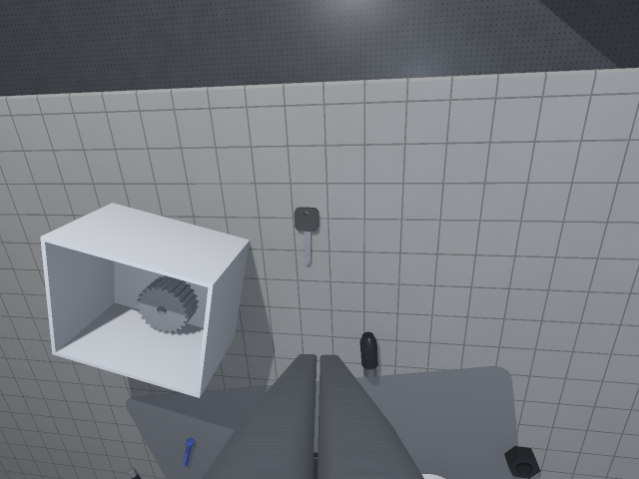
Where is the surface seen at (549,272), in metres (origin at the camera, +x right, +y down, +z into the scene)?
(0.181, 0.026, 0.300)

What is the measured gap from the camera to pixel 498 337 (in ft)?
1.083

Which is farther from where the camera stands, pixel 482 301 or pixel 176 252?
pixel 482 301

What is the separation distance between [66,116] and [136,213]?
3.67 inches

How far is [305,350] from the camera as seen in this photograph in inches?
14.51

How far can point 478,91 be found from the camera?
25.8 cm

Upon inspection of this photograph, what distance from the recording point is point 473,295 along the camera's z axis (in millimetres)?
318

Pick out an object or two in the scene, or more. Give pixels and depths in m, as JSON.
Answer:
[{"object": "nut", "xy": [522, 462], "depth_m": 0.363}, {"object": "bolt", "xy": [188, 451], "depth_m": 0.443}, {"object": "gear", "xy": [167, 303], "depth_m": 0.340}, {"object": "plug", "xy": [368, 354], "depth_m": 0.340}, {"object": "key", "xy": [307, 227], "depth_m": 0.314}, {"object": "bin", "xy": [112, 290], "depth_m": 0.369}]

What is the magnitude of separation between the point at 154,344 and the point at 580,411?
38.8cm

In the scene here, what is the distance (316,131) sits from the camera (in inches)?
11.24

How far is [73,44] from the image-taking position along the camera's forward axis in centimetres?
115.2

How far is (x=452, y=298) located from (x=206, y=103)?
253 millimetres

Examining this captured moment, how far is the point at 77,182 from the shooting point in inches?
13.17

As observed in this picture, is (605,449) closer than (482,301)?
No

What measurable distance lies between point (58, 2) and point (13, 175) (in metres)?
1.107

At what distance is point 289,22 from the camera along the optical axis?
1039 mm

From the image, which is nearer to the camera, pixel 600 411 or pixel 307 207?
pixel 307 207

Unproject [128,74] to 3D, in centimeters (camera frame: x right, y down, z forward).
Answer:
(-58.0, -50.1, 116.2)
